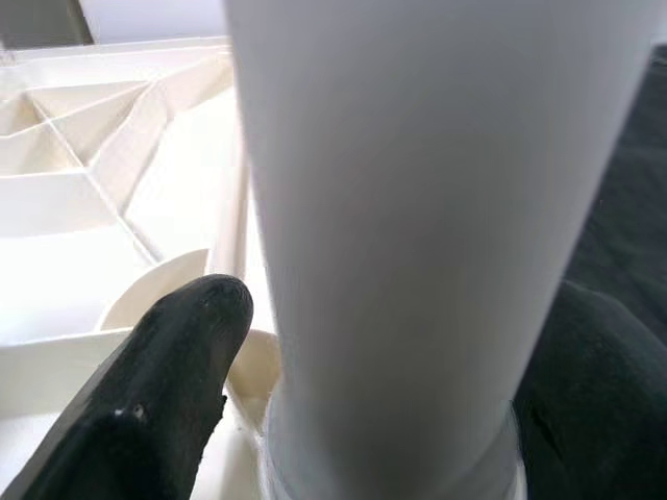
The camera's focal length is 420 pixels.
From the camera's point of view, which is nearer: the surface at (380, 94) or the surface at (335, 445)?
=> the surface at (380, 94)
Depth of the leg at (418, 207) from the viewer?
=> 43 mm
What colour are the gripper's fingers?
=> Black
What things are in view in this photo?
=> There is a thick white tube, a white ribbed plastic surface, dark material on the right and two gripper fingers.
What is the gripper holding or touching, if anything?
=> The gripper has its fingers around a thick white tube that looks like a table leg.
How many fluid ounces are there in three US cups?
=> There are 24 US fluid ounces in three US cups.
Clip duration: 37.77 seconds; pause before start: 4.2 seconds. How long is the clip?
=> The clip is 37.77 seconds long.
